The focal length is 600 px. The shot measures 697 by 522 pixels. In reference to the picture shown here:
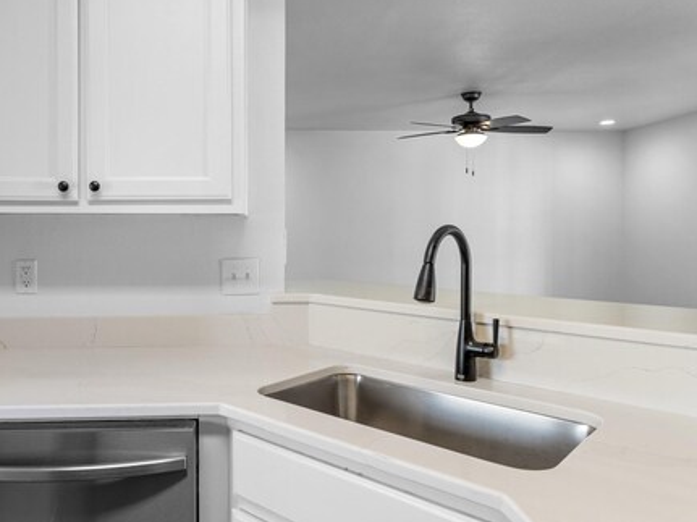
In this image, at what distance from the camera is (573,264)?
7.78 meters

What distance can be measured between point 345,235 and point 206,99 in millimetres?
5481

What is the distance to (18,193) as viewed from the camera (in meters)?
1.52

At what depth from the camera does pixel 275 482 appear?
114 centimetres

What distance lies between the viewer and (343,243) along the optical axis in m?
7.07

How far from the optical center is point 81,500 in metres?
1.18

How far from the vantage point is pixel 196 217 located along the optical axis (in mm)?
1903

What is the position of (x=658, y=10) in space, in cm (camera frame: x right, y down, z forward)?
(173, -141, 359)

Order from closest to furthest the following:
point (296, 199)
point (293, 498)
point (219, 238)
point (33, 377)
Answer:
point (293, 498)
point (33, 377)
point (219, 238)
point (296, 199)

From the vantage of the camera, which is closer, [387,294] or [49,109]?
[49,109]

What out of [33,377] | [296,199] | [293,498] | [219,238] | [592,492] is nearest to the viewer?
[592,492]

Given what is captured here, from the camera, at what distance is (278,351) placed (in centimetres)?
185

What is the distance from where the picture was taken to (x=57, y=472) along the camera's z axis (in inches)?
45.4

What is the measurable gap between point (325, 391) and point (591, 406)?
0.63m

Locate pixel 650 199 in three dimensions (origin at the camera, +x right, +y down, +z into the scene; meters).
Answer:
(3.49, -0.72, 7.46)

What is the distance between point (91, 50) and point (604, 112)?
6.12 meters

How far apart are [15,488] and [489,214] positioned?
6.77 meters

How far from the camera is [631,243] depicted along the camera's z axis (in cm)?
779

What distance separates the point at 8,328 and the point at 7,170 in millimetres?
566

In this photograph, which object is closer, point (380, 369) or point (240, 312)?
point (380, 369)

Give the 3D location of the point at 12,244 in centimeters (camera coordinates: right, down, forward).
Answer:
(-106, -5, 181)

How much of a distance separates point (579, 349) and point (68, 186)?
4.35 feet

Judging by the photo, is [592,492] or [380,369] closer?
[592,492]
